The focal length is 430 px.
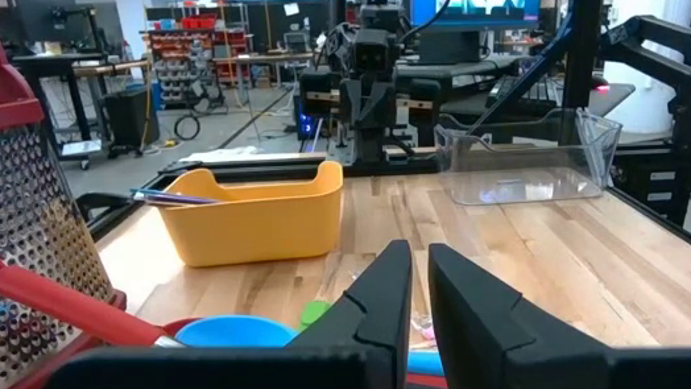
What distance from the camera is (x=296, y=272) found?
49.6 centimetres

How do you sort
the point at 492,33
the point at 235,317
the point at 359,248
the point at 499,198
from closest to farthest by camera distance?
the point at 235,317 → the point at 359,248 → the point at 499,198 → the point at 492,33

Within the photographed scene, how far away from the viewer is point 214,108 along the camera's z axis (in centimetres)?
456.6

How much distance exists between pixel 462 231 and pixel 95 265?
411 millimetres

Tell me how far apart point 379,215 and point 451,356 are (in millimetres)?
533

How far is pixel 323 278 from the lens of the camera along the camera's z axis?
47.9 centimetres

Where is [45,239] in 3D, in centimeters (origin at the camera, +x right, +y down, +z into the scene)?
(-22.6, 3.4, 34.0)

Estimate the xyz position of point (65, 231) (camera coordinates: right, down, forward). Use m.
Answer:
(-0.223, 0.029, 0.358)

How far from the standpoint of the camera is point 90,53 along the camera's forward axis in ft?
11.532

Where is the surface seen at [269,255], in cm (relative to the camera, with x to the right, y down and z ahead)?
(-8.6, 7.0, 50.3)

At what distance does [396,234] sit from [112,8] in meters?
4.729

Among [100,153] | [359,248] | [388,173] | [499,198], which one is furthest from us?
[100,153]

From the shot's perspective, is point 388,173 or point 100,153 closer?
point 388,173

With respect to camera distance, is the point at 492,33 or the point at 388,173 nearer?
the point at 388,173

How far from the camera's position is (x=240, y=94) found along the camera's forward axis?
4.597m

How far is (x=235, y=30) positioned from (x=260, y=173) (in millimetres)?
4181

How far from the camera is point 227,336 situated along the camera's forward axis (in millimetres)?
299

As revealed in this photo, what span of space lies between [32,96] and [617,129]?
2.312 ft

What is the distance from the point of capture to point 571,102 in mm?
697

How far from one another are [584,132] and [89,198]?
2.509ft

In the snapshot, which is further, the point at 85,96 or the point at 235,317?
the point at 85,96

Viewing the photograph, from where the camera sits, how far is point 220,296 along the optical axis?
460 millimetres

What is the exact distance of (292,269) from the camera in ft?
1.637
